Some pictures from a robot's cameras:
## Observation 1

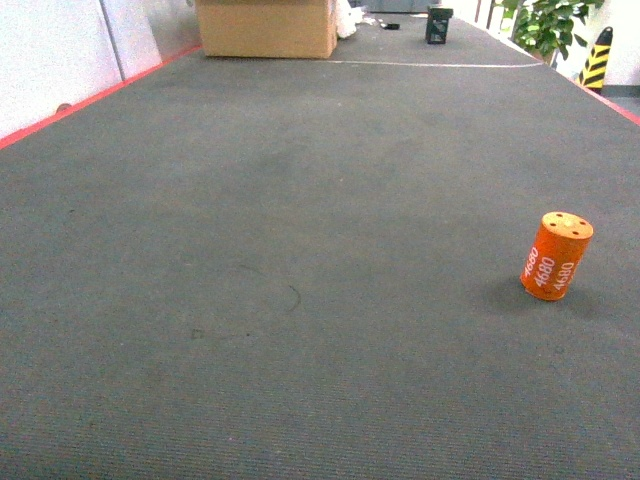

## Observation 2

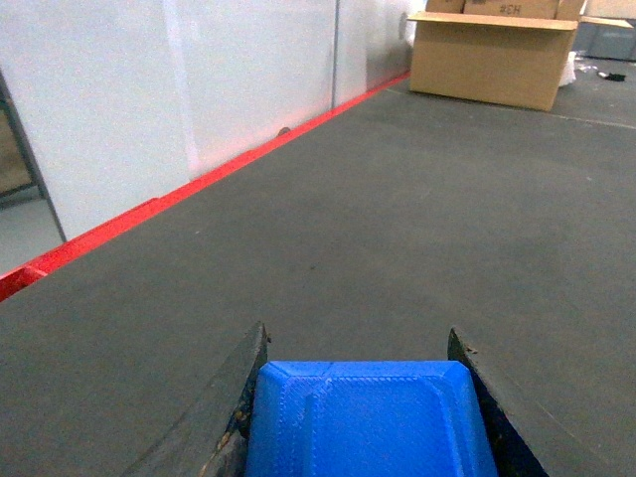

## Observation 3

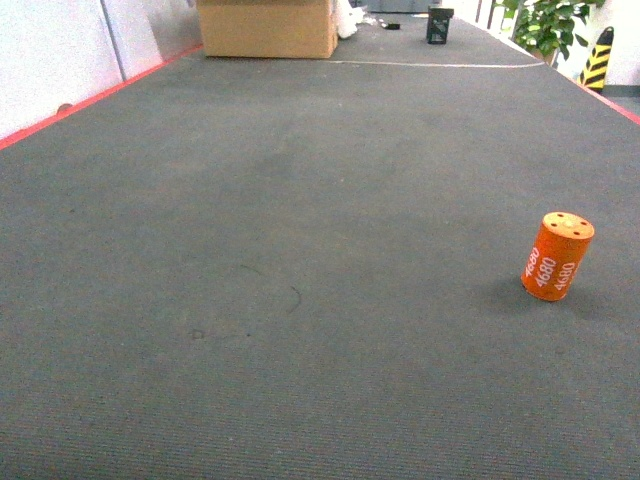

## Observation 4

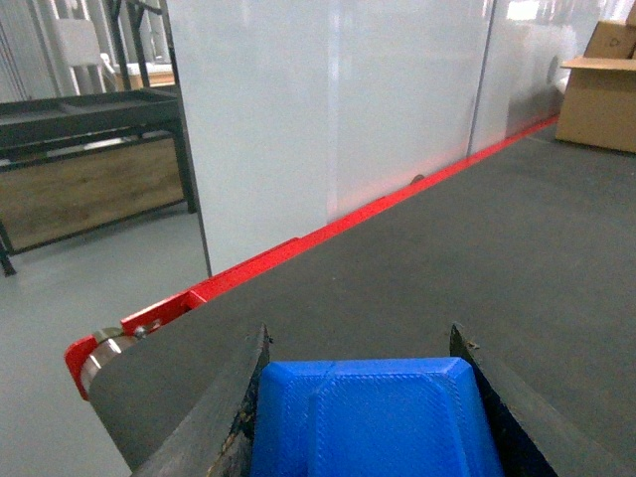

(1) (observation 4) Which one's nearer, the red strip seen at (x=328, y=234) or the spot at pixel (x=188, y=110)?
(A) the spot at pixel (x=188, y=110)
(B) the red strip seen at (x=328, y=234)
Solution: (B)
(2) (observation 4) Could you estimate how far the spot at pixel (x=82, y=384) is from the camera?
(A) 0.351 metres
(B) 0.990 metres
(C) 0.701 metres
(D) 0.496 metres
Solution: (D)
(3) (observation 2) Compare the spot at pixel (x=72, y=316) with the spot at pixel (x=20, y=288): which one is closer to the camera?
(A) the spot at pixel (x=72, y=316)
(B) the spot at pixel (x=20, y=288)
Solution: (A)
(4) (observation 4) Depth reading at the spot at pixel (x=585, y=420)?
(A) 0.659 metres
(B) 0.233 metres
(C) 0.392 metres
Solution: (C)
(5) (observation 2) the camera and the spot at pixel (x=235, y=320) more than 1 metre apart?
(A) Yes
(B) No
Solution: (B)
